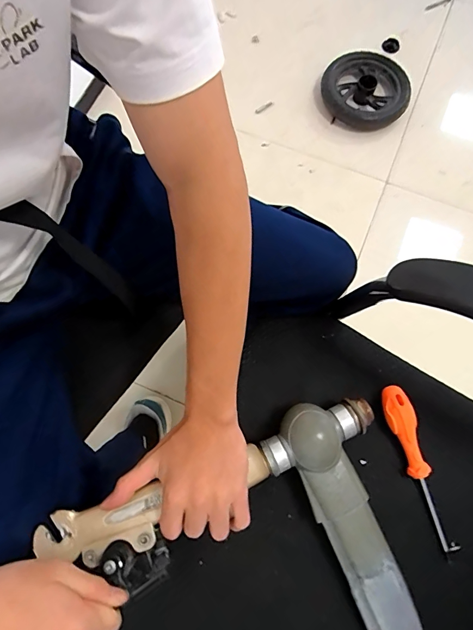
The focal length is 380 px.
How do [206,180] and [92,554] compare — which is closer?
[206,180]

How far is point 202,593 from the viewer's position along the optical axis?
1.370ft

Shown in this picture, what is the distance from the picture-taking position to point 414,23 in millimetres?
1260

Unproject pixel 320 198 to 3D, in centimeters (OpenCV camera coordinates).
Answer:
(25.3, -34.8, 112.8)

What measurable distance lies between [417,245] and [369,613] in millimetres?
1000

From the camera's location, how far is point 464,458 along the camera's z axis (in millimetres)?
463

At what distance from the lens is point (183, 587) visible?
1.378ft

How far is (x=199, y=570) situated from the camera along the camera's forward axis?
0.427 meters

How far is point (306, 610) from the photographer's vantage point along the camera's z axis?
16.41 inches

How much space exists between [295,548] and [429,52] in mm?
1483

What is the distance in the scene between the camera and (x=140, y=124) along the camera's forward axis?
0.276 meters

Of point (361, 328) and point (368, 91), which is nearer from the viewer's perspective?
point (361, 328)

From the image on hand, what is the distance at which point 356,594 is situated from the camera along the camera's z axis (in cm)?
41.2

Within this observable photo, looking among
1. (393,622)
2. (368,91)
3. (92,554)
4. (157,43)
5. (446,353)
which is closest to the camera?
(157,43)

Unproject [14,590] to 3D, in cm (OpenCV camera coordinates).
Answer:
(-16.1, 20.0, 27.6)

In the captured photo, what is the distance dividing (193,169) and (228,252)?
0.229ft

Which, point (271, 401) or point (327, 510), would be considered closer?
point (327, 510)

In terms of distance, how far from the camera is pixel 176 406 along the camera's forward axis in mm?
915

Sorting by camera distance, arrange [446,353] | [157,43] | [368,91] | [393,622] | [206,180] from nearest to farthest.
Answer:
[157,43]
[206,180]
[393,622]
[446,353]
[368,91]

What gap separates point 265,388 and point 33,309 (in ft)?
0.937

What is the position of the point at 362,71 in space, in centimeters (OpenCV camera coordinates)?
(38.5, -74.5, 115.1)

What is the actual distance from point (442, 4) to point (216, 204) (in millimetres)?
1470

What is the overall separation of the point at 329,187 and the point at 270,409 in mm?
843
